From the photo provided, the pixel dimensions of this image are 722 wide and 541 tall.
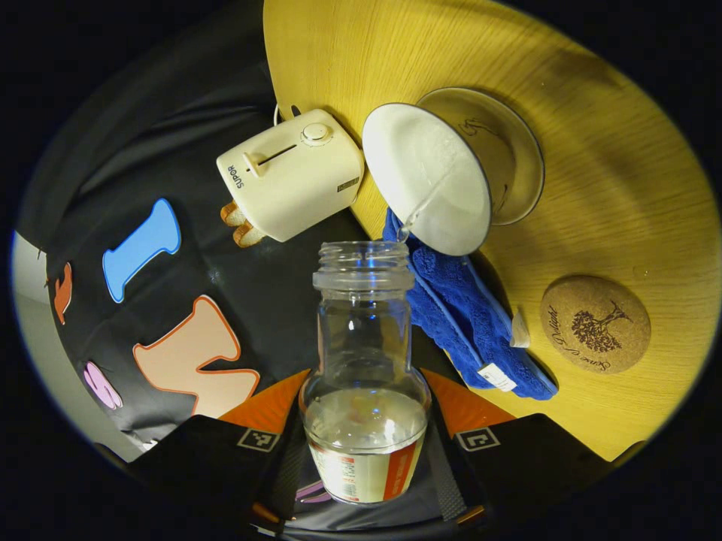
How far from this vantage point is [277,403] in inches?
3.69

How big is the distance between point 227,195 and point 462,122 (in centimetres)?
49.4

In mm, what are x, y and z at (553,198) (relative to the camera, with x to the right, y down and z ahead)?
(117, -51, 106)

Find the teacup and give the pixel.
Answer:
[429,176]

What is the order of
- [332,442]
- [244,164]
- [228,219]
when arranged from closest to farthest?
[332,442] → [244,164] → [228,219]

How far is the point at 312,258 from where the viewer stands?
471 millimetres

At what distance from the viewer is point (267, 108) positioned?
1.395ft

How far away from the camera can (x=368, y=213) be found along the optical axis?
1.392 ft

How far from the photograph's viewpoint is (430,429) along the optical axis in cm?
8.1

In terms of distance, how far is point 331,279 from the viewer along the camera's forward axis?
92mm

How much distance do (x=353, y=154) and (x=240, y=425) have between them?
12.34 inches

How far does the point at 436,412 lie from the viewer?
0.286 feet

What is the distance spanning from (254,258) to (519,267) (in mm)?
446

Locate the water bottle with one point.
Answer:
(365,361)

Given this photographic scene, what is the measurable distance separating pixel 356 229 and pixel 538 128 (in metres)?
0.43

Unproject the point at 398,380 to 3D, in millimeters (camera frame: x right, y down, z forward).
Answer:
(16, 54, 93)

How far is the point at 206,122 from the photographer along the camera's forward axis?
0.37 metres

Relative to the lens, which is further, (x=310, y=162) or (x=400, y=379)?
(x=310, y=162)

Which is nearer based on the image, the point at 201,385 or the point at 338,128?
the point at 338,128
